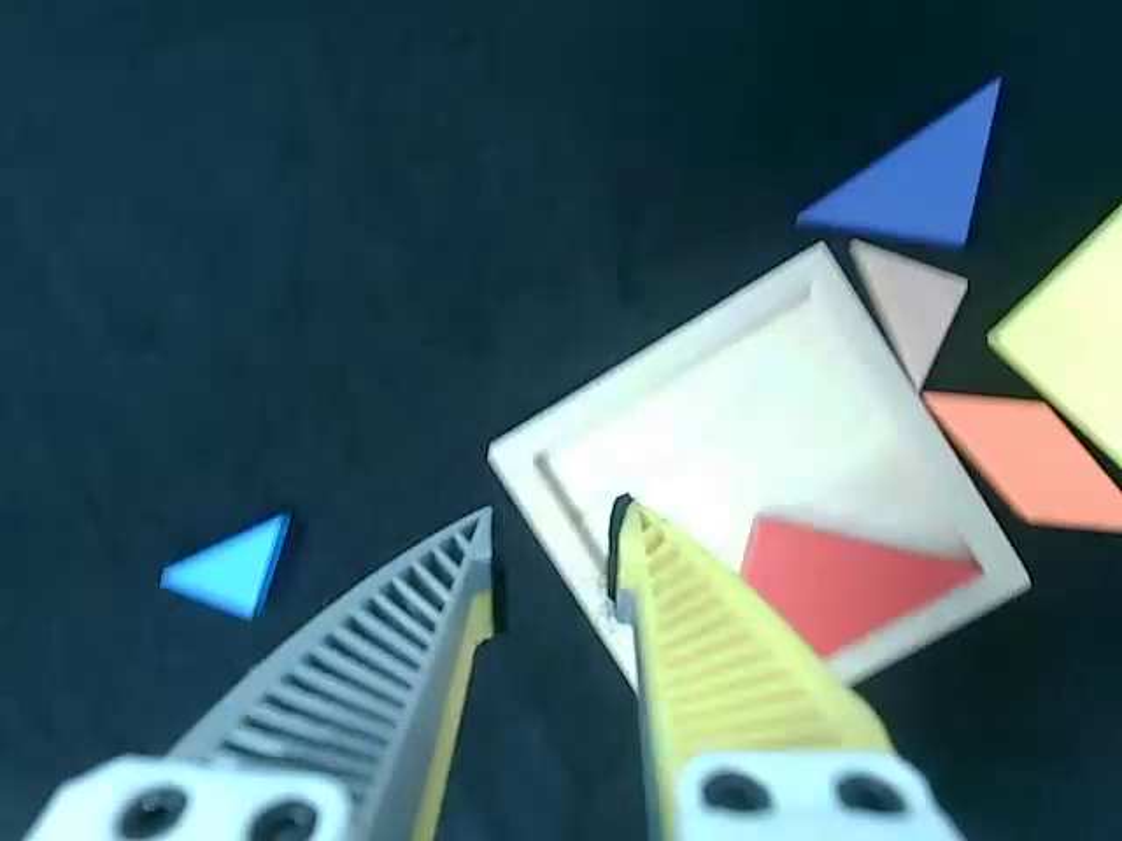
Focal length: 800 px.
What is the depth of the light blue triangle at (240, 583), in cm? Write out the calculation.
True size: about 2.7 cm
Opposite edges: (220, 541), (255, 615)
Apparent size = sqrt((255 - 220)^2 + (615 - 541)^2) = 82 px
Depth = focal length * true size / apparent size = 800 * 2.7 / 82 = 26.3 cm
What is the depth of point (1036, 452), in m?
0.24
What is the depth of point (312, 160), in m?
0.25
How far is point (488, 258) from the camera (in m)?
0.25
